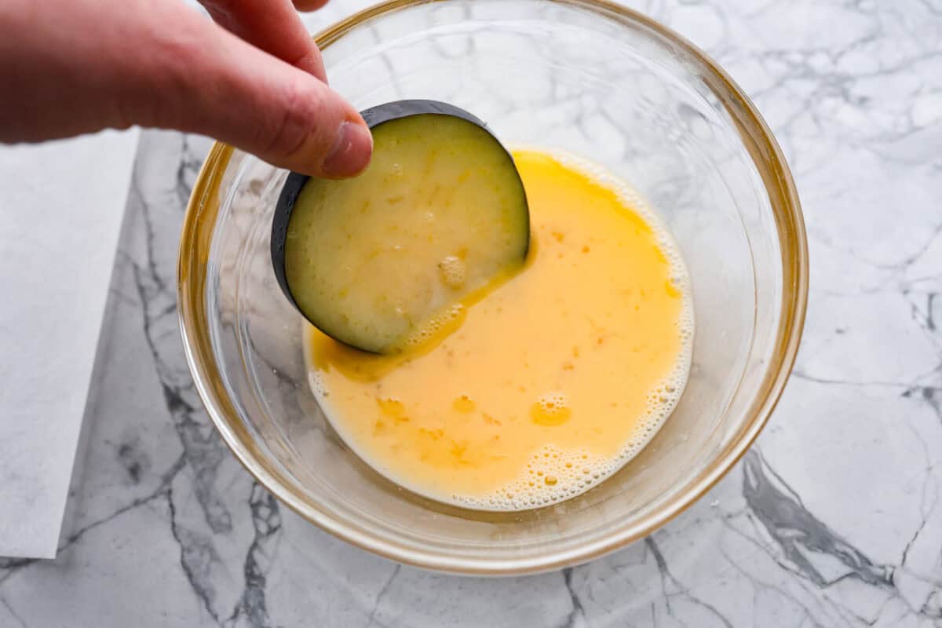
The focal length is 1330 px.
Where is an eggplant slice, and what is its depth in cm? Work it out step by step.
Location: (401, 228)
Edges: (297, 307), (505, 149)
Span in the image = √((505 − 297)² + (307 − 149)²) = 261 px
Actual span ≈ 7.6 cm
Depth = focal length × actual span ÷ span in the image = 1330 × 7.6 ÷ 261 = 38.7 cm
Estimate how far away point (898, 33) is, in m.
0.440
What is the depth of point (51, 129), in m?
0.294
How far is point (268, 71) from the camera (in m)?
0.302
